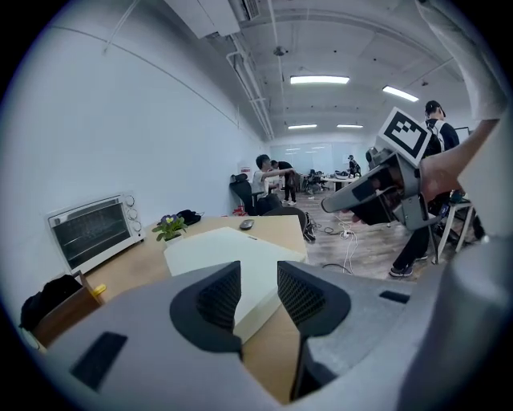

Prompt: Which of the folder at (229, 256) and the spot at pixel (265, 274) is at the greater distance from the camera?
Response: folder at (229, 256)

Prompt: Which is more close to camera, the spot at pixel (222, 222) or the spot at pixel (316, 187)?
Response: spot at pixel (222, 222)

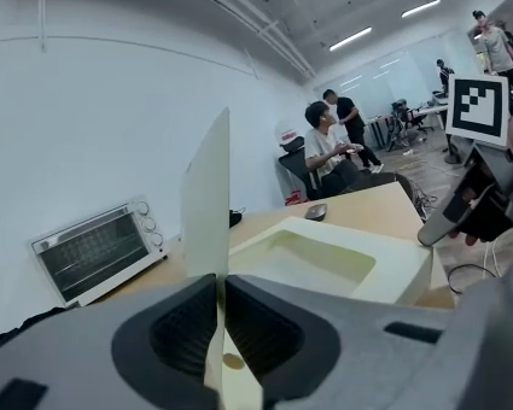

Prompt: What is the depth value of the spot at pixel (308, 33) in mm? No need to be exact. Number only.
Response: 3353

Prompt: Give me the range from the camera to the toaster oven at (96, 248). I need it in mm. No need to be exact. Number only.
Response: 425

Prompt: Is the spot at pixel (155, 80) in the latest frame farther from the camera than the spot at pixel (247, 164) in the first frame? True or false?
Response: False

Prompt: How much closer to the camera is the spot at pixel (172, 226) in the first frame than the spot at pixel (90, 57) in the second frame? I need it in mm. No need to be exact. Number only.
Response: 206

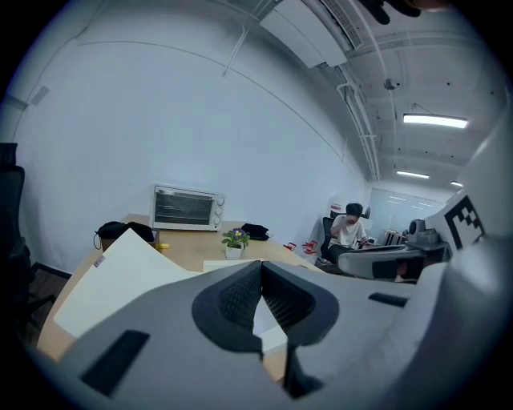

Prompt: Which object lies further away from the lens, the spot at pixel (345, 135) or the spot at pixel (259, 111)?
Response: spot at pixel (345, 135)

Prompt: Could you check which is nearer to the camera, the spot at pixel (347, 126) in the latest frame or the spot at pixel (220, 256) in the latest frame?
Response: spot at pixel (220, 256) in the latest frame

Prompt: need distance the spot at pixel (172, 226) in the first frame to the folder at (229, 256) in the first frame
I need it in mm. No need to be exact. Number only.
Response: 252

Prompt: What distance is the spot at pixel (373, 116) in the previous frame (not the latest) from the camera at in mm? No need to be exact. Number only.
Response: 3933

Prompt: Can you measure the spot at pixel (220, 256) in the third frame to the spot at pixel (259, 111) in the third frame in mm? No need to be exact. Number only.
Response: 1243

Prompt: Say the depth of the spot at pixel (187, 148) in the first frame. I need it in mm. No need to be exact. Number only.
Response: 1091

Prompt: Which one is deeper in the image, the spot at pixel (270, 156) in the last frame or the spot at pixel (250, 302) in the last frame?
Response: spot at pixel (270, 156) in the last frame

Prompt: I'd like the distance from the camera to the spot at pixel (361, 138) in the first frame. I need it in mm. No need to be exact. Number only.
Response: 3669

